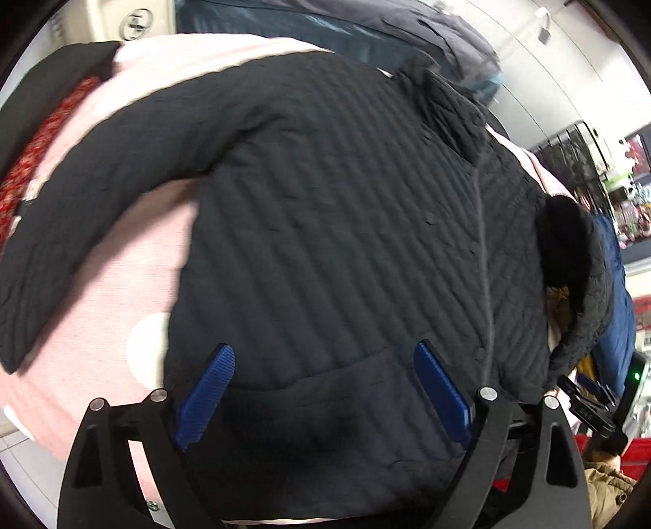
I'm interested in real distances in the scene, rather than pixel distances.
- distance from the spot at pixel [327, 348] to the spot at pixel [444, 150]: 269 millimetres.
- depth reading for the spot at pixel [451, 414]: 68 millimetres.
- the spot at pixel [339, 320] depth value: 171 millimetres.
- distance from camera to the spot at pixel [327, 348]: 162 millimetres.
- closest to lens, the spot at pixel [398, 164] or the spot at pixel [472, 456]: The spot at pixel [472, 456].
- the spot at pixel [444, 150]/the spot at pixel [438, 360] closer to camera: The spot at pixel [438, 360].
